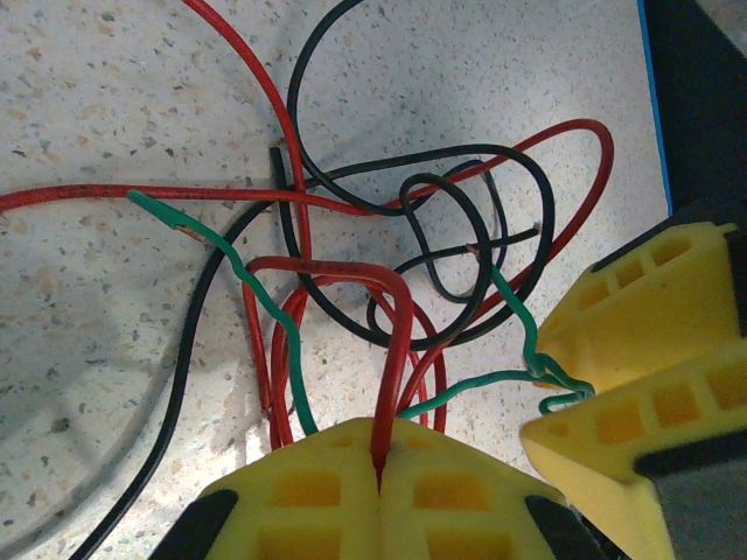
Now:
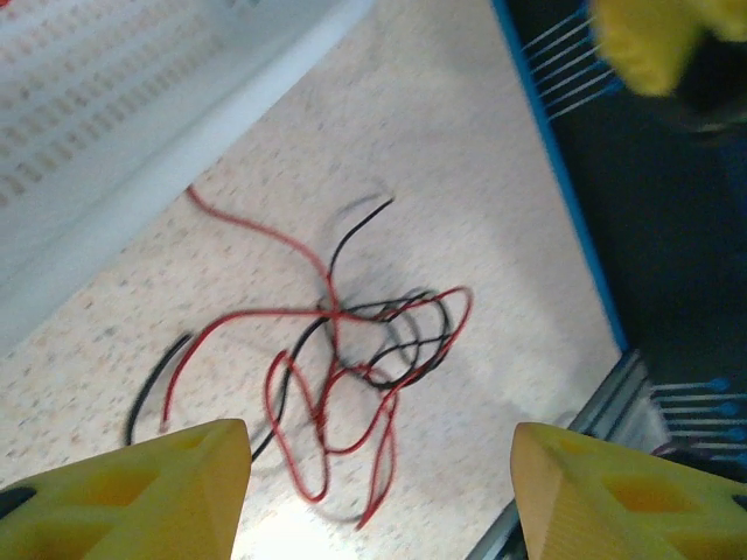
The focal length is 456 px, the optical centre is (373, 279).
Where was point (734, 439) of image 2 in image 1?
out of view
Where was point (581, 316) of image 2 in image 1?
hidden
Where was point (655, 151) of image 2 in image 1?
out of view
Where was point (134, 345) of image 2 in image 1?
out of view
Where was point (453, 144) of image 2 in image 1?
out of view
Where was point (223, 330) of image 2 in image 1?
[86, 211]
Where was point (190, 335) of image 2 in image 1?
out of view
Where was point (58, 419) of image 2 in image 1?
out of view
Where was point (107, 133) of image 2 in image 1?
out of view
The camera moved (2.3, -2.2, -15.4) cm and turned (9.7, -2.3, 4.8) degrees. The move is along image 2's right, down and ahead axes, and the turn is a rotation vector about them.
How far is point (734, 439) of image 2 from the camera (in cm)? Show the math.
Same point in image 1: out of view, so can't triangulate
Depth by eye ≈ 60.8 cm
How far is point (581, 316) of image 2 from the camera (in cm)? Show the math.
Same point in image 1: hidden, so can't triangulate
Depth by eye ≈ 57.8 cm
